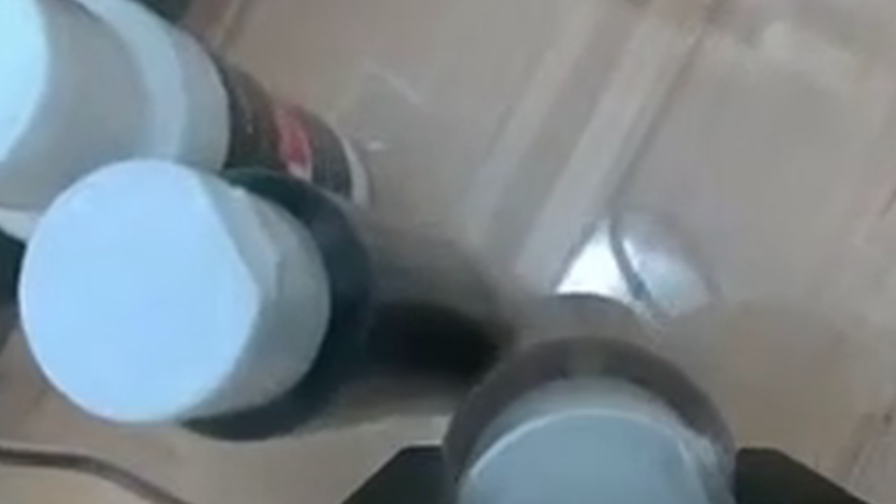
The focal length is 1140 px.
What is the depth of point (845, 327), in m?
0.20
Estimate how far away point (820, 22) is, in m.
0.20
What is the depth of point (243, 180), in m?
0.12
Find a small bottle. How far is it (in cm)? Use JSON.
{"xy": [243, 316], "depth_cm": 10.8}
